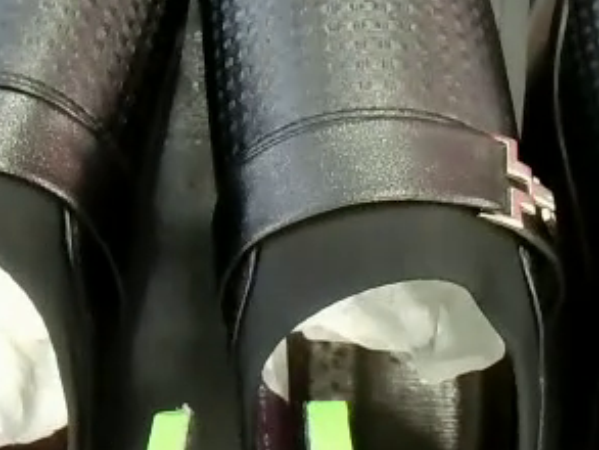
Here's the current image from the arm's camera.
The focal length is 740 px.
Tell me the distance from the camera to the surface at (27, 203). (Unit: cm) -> 15.1
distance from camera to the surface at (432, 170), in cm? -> 14.6
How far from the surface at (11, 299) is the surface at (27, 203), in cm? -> 3.6
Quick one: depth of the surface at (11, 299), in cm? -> 17.5
